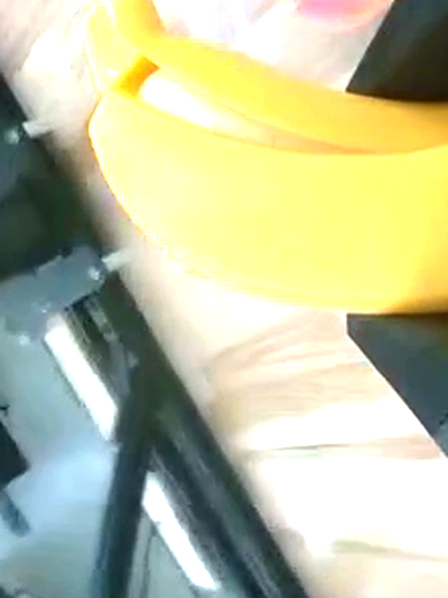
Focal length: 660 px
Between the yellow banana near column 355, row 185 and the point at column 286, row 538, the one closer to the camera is the yellow banana near column 355, row 185.
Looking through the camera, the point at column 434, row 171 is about 8 centimeters away.
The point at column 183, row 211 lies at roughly 9 centimeters from the camera.
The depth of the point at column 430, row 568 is 39 centimeters.
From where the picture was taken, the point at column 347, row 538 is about 44 centimeters away.
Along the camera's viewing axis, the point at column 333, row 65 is 28 centimeters out.
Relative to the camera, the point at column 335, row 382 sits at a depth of 37 centimeters.
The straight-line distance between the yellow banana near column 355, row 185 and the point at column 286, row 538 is 46 centimeters.
